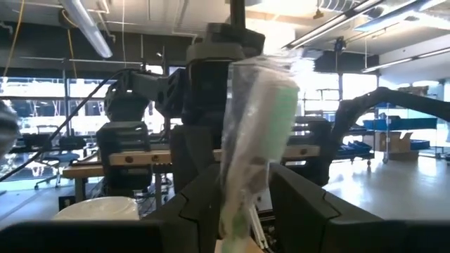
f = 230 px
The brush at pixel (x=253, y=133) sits 3 cm from the gripper's fingertips.
